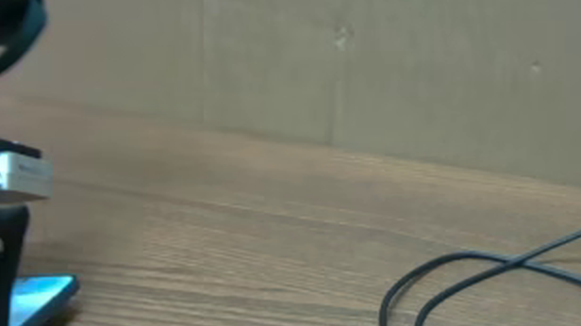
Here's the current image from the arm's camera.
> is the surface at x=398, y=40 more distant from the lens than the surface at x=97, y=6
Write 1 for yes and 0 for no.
0
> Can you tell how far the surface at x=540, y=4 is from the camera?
~20.9 inches
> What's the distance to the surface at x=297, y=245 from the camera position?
~18.6 inches
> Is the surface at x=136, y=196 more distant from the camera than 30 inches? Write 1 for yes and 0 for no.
0
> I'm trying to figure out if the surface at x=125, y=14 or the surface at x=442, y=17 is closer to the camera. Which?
the surface at x=442, y=17
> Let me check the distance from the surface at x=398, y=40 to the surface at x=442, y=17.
~1.8 inches
